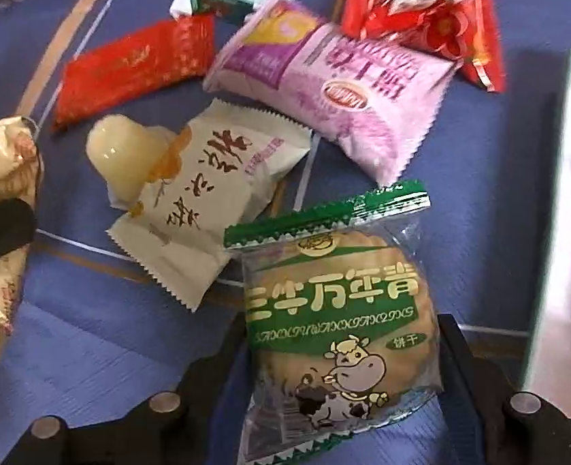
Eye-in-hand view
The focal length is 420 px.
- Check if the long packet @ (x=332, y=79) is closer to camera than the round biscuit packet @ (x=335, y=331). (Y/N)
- N.
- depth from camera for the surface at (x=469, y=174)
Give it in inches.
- 6.4 in.
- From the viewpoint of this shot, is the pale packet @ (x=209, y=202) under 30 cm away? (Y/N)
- Y.
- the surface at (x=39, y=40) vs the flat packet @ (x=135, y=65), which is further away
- The surface at (x=39, y=40).
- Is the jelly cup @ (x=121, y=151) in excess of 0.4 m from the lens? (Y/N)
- N.
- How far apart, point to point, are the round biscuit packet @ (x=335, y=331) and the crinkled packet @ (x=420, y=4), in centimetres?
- 13.0 cm.
